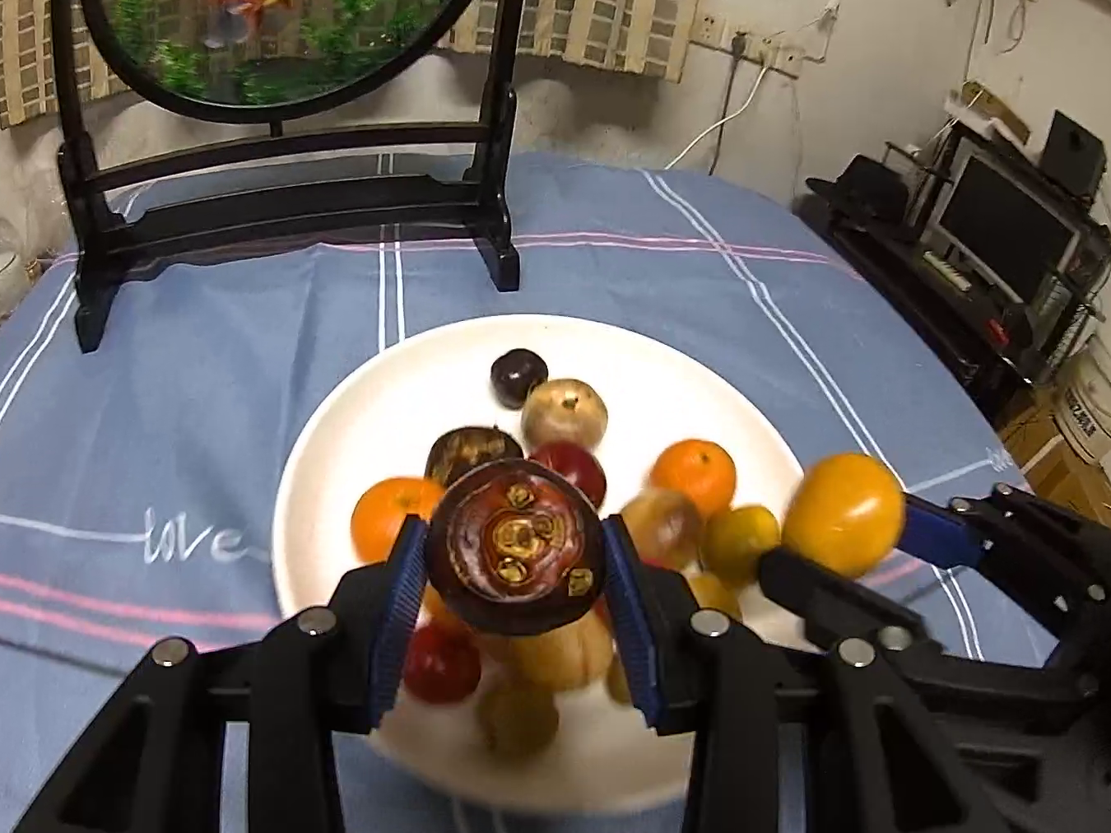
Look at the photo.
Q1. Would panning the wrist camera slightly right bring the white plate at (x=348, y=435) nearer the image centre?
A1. No.

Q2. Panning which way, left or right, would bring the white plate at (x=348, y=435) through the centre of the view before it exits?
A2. Left.

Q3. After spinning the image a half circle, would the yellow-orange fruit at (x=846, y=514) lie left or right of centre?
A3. Left.

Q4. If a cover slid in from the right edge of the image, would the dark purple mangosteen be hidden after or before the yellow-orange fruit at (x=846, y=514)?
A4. After.

